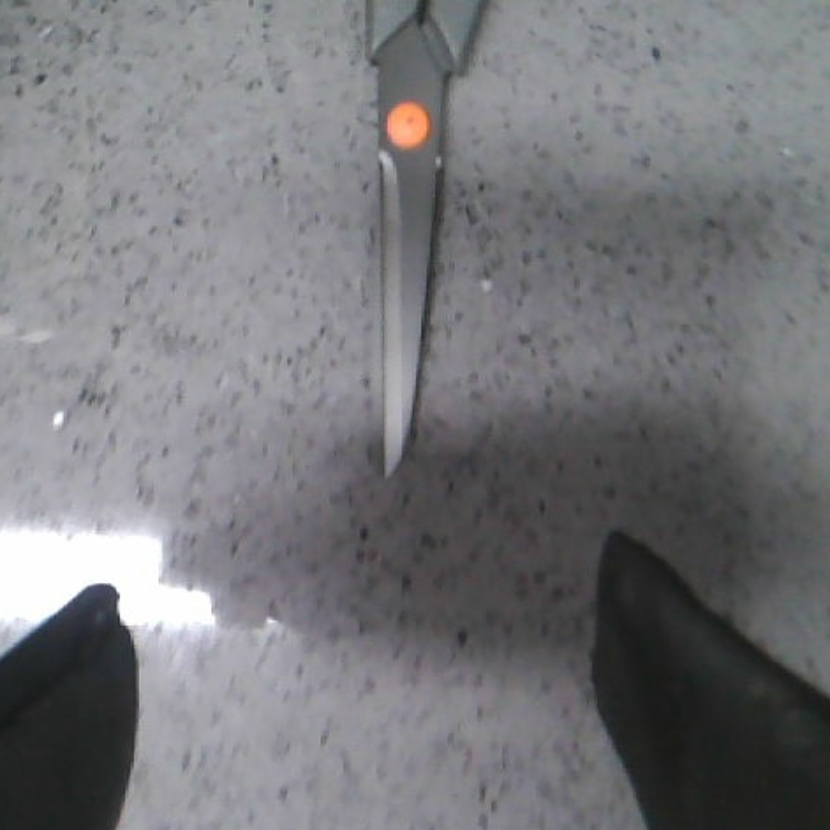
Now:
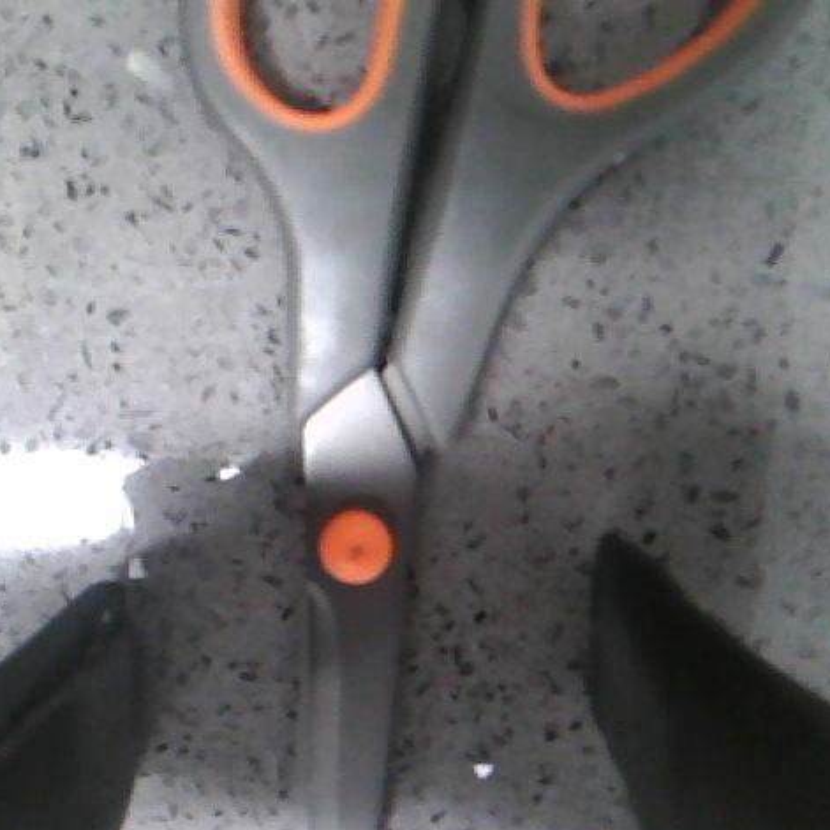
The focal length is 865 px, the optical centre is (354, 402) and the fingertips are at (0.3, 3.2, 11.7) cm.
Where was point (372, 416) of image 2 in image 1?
[415, 49]
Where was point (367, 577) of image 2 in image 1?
[414, 142]
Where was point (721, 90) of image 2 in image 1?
out of view
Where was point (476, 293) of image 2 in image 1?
out of view
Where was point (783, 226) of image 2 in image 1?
out of view
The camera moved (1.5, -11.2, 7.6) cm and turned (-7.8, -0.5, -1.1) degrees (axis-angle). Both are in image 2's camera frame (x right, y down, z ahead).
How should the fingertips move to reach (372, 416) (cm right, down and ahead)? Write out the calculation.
Match in image 1: (415, 49)
Lens distortion: small
With the camera's turn undone = (415, 49) rotated by (7.8, 0.5, 1.1) degrees = (436, -96)
Disparity in y = -96 - 416 = -512 px
Pixels from centre = -96 - 402 = -498 px
Depth = (focal length * move down - pixels from centre * move ahead) / disparity = (865 * (-11.2) - (-498) * 7.6) / (-512) = (-9688 - (-3784.8)) / (-512) = -5903.2 / (-512) = 11.5 cm
Right of the camera = (x - centre x) * depth / focal length = (372 - 354) * 11.5 / 865 = 0.2 cm
Down from the camera = (y - centre y) * depth / focal length = (416 - 402) * 11.5 / 865 = 0.2 cm
Offset = (right, down, depth) - fingertips = (0.2, 0.2, 11.5) - (0.3, 3.2, 11.7) = (-0.1, -3.0, -0.2) cm
Between the fingers? no
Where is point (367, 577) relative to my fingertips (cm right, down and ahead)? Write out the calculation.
Match in image 1: (414, 142)
Lens distortion: small
With the camera's turn undone = (414, 142) rotated by (7.8, 0.5, 1.1) degrees = (431, 8)
Disparity in y = 8 - 577 = -569 px
Pixels from centre = 8 - 402 = -394 px
Depth = (focal length * move down - pixels from centre * move ahead) / disparity = (865 * (-11.2) - (-394) * 7.6) / (-569) = (-9688 - (-2994.4)) / (-569) = -6693.6 / (-569) = 11.8 cm
Right of the camera = (x - centre x) * depth / focal length = (367 - 354) * 11.8 / 865 = 0.2 cm
Down from the camera = (y - centre y) * depth / focal length = (577 - 402) * 11.8 / 865 = 2.4 cm
Offset = (right, down, depth) - fingertips = (0.2, 2.4, 11.8) - (0.3, 3.2, 11.7) = (-0.1, -0.8, 0.1) cm
Between the fingers? yes
